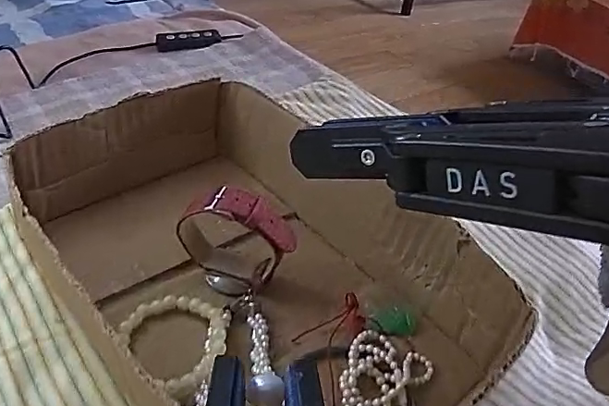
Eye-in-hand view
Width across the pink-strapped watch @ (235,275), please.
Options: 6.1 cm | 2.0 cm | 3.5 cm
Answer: 6.1 cm
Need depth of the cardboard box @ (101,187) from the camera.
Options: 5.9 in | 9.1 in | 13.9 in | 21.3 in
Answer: 13.9 in
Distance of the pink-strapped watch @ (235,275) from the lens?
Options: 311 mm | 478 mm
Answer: 311 mm
